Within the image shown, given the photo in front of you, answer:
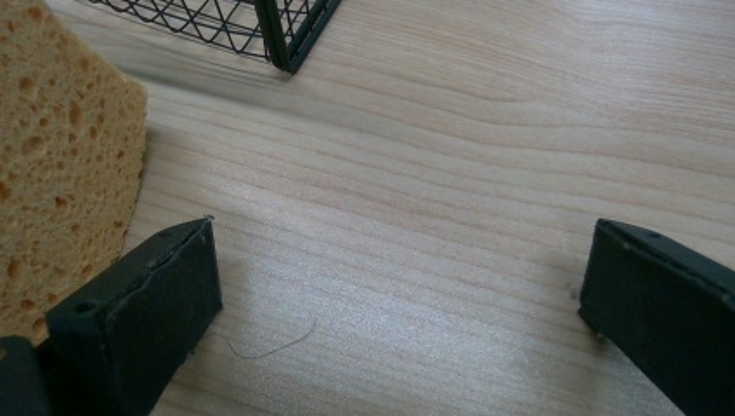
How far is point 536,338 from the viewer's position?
0.09m

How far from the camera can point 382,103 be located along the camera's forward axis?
12.5cm

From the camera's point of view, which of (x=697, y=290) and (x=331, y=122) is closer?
(x=697, y=290)

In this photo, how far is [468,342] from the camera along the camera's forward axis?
3.60 inches

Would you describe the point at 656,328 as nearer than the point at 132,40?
Yes

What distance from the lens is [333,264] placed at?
101mm

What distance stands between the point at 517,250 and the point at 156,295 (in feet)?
0.28

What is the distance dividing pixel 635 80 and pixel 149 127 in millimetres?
164

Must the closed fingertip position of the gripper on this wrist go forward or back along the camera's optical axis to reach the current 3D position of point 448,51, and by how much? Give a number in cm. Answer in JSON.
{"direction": "forward", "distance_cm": 2.3}

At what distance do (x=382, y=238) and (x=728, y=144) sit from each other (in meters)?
0.11

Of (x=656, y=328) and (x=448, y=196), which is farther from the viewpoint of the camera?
(x=448, y=196)

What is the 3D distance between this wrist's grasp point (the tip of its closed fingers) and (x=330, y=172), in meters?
0.03

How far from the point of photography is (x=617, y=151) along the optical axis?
0.12 metres

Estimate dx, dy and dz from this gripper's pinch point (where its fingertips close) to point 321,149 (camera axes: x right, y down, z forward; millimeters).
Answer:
(-23, -24, 4)

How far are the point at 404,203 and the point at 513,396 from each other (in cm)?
5.5

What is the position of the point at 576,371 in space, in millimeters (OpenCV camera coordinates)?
(50, 39, 88)

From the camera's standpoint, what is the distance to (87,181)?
0.289 feet

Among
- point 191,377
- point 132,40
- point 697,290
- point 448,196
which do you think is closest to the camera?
point 697,290

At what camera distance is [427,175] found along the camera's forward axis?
112 mm

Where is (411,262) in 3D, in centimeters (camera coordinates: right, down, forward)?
(1.2, 1.5, 10.1)

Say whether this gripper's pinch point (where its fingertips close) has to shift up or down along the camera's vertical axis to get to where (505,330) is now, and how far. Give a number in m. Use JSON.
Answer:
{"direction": "down", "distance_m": 0.024}

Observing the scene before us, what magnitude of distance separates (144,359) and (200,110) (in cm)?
8.7

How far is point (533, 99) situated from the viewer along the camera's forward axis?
0.411 ft

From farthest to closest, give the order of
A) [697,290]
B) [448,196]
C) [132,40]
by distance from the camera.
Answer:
[132,40], [448,196], [697,290]

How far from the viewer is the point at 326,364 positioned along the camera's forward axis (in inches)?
3.52

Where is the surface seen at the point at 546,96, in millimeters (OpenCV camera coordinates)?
(60, -37, 126)
